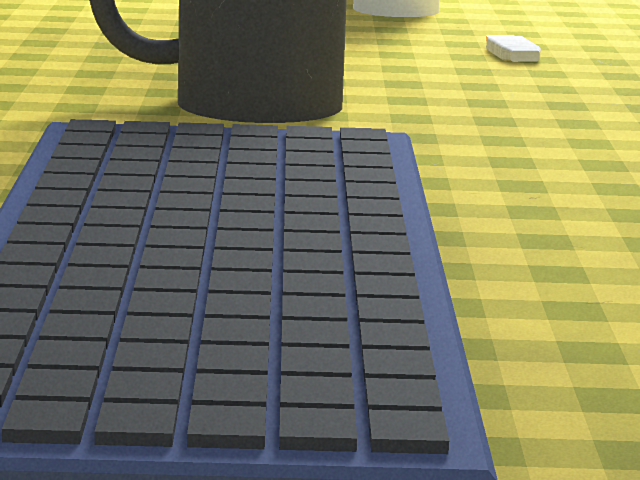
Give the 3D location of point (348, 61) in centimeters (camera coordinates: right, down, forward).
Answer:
(1.3, -8.3, 85.3)

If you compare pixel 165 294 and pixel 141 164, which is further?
pixel 141 164

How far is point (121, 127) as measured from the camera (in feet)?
2.131

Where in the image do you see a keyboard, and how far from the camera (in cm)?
(228, 310), 45.3 cm

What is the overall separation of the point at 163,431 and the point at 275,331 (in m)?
0.075

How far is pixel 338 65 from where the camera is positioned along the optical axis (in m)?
0.740

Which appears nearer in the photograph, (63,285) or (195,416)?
(195,416)

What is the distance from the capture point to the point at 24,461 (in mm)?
370

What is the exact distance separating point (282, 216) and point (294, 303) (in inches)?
3.54

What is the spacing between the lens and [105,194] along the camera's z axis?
1.811ft

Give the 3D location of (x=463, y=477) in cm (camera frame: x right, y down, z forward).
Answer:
(2.9, 4.8, 37.1)

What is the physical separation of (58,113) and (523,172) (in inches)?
7.52

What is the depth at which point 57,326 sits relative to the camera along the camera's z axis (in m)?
0.437

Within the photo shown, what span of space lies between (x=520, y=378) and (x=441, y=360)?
0.038m

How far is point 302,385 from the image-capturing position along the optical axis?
0.406m

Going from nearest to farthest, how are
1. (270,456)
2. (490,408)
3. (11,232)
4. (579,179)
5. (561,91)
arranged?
(270,456)
(490,408)
(11,232)
(579,179)
(561,91)

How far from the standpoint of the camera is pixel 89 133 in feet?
2.055

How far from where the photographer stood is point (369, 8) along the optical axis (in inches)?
38.55
